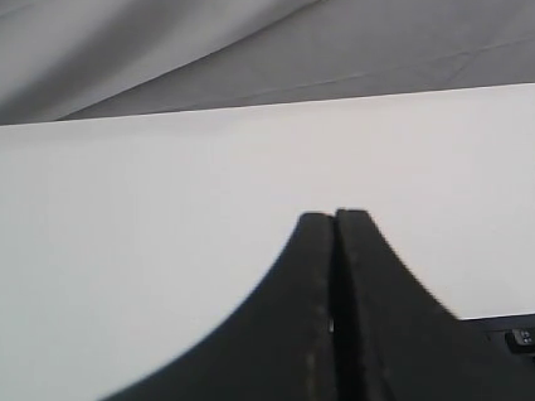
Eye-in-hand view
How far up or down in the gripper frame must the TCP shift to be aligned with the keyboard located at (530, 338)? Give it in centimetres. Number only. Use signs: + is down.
+14.6
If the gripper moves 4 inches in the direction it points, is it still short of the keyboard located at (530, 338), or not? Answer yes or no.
yes
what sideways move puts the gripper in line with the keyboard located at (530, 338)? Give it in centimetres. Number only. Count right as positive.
+10.1
